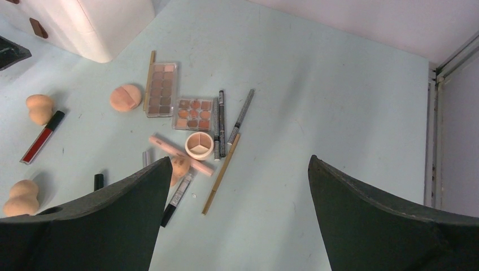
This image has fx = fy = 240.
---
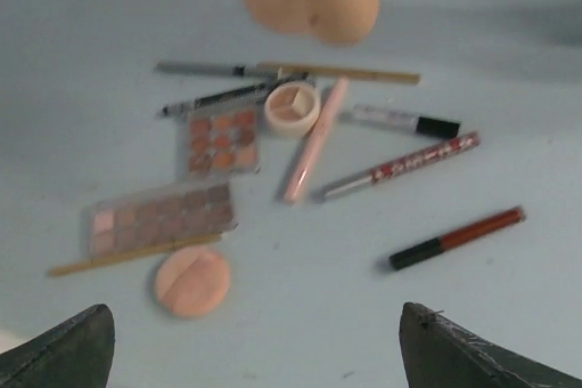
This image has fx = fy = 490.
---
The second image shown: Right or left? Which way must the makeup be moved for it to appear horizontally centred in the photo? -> left
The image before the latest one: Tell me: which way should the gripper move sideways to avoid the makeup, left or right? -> right
